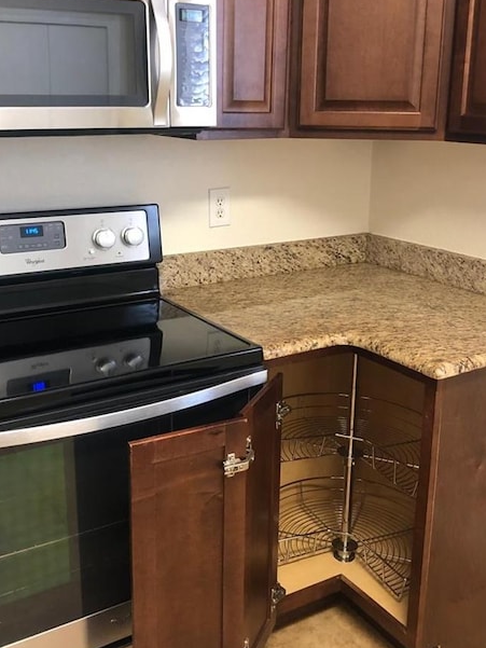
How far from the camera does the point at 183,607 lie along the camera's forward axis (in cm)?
154

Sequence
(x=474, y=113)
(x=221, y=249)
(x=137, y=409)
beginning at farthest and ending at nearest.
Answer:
(x=221, y=249)
(x=474, y=113)
(x=137, y=409)

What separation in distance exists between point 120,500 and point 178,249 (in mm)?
822

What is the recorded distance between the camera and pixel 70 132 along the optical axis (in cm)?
155

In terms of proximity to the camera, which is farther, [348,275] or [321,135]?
[348,275]

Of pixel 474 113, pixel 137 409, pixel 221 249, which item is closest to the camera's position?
pixel 137 409

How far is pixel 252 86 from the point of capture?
1.81m

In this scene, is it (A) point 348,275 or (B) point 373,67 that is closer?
(B) point 373,67

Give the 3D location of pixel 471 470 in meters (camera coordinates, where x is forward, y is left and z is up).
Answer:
(1.77, -0.53, -0.34)

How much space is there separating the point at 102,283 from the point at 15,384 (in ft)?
1.81

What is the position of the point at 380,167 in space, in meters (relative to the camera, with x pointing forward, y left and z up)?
(2.43, -0.45, 0.51)

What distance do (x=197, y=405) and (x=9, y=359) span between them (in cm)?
40

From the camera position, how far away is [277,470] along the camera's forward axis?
1792 mm

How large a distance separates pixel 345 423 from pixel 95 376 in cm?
101

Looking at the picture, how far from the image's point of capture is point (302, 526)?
2.25m

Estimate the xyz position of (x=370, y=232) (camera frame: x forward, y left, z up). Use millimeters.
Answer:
(2510, -427, 308)

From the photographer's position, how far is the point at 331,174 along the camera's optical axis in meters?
2.39

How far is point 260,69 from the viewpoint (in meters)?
1.82

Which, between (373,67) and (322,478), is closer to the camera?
(373,67)

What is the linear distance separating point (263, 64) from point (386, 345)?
2.46 feet

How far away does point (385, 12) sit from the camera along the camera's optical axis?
5.95ft

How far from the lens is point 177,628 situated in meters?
1.54

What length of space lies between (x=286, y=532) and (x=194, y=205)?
982 mm
